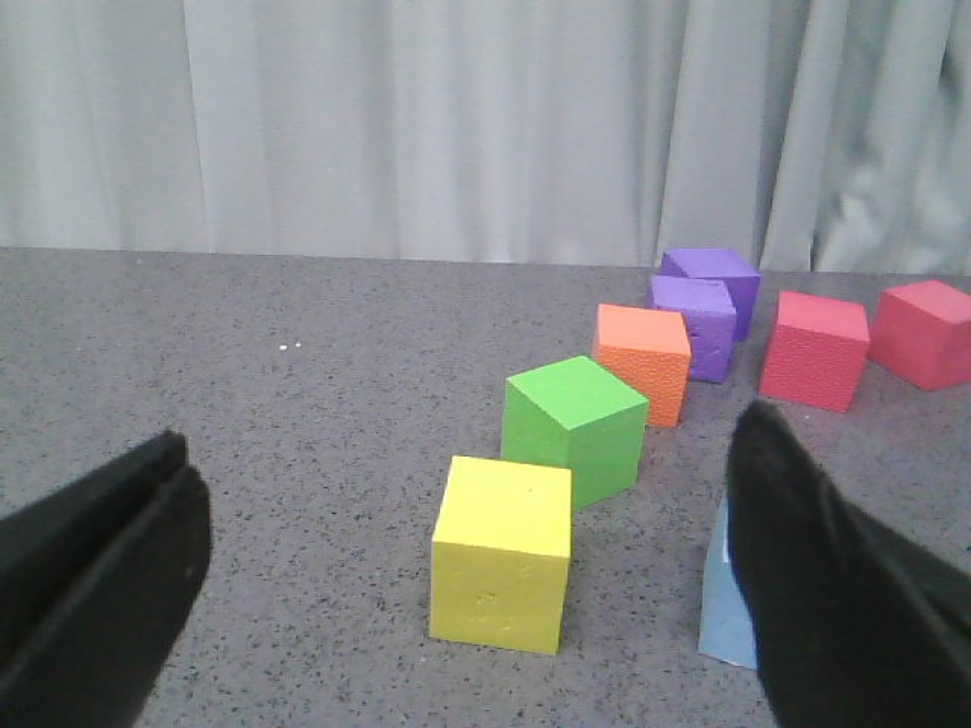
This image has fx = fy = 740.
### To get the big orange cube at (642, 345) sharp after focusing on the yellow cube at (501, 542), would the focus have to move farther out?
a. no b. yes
b

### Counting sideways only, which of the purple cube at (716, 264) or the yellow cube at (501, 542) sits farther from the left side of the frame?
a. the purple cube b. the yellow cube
a

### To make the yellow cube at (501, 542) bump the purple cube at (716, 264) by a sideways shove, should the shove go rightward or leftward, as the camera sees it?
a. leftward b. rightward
b

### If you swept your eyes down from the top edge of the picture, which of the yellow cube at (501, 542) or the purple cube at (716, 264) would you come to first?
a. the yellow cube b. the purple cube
b

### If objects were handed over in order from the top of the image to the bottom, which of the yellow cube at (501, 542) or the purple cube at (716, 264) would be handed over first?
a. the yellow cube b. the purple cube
b

